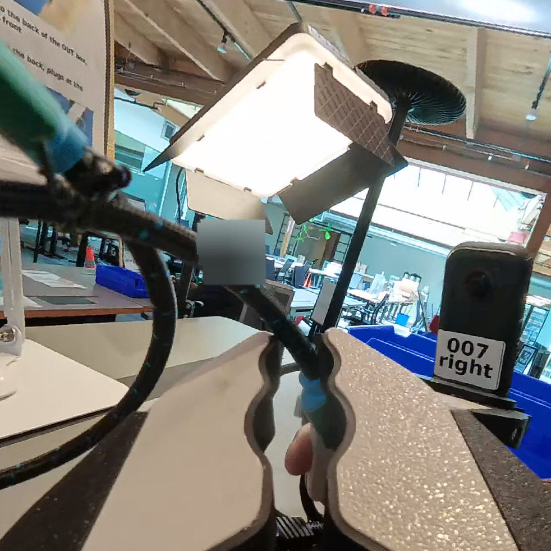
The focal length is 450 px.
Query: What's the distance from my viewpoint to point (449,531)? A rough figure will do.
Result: Estimated at 0.06 m.
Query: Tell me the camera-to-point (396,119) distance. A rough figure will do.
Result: About 1.73 m.
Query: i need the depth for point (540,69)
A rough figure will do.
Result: I'd say 4.45 m.
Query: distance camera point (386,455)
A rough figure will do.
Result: It's roughly 0.08 m from the lens.
